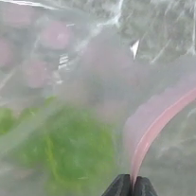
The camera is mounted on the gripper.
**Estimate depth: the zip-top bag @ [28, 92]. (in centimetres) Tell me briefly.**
From the viewpoint of this photo, the zip-top bag @ [28, 92] is 38.4 centimetres away.

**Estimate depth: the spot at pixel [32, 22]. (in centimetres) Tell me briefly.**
From the viewpoint of this photo, the spot at pixel [32, 22] is 40.5 centimetres away.

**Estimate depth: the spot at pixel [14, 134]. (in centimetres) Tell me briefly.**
From the viewpoint of this photo, the spot at pixel [14, 134] is 36.9 centimetres away.

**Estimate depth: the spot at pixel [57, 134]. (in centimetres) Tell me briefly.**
From the viewpoint of this photo, the spot at pixel [57, 134] is 38.5 centimetres away.

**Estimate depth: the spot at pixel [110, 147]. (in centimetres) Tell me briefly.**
From the viewpoint of this photo, the spot at pixel [110, 147] is 40.4 centimetres away.

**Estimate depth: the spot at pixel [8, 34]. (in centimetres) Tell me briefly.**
From the viewpoint of this photo, the spot at pixel [8, 34] is 39.1 centimetres away.

